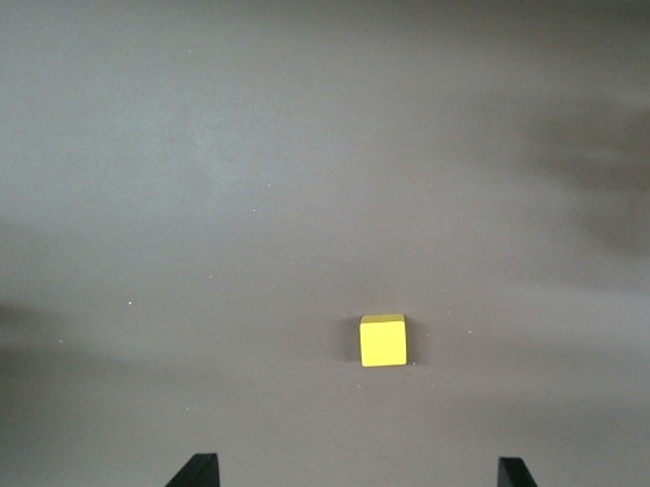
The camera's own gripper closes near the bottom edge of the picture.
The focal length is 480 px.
### Moving forward 8.6 inches along where it's aimed, does the hand stay short of the block? (yes/no)
Yes.

### Would the tool's pointing direction hit within 0.7 inches of the block? (yes/no)
No.

